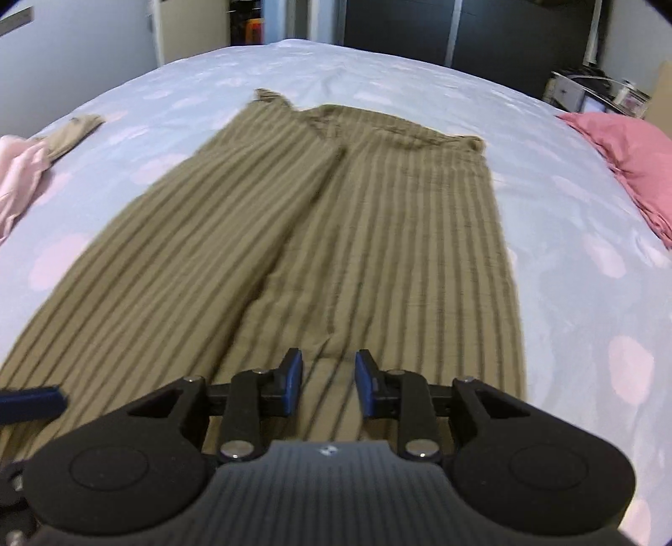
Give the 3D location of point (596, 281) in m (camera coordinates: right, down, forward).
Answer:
(0.246, 0.000, 0.219)

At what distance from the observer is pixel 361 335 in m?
0.14

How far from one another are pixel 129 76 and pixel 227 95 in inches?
57.41

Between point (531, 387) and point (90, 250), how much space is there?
0.29 metres

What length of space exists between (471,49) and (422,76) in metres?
1.04

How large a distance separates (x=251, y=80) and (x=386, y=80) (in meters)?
0.29

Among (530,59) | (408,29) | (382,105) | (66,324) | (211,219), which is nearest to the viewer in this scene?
(66,324)

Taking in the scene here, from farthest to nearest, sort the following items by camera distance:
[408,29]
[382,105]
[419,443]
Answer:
[408,29]
[382,105]
[419,443]

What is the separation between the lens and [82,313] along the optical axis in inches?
5.06

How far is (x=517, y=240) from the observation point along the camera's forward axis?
245 millimetres

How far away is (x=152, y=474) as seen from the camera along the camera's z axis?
42mm

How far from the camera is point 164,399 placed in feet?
0.24

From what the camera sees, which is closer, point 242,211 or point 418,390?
point 418,390

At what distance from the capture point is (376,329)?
14.1cm

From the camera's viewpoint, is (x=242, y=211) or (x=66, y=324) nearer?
(x=66, y=324)

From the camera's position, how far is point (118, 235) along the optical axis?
162 mm

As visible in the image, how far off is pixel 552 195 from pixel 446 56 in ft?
5.11

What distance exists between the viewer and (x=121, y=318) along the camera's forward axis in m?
0.13

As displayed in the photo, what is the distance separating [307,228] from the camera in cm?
18.3

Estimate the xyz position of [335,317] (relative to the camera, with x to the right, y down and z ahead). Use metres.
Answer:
(0.001, 0.017, 0.142)

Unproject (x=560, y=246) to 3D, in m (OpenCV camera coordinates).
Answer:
(0.219, -0.033, 0.246)

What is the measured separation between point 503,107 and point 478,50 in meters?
1.12

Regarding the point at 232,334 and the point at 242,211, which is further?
the point at 242,211
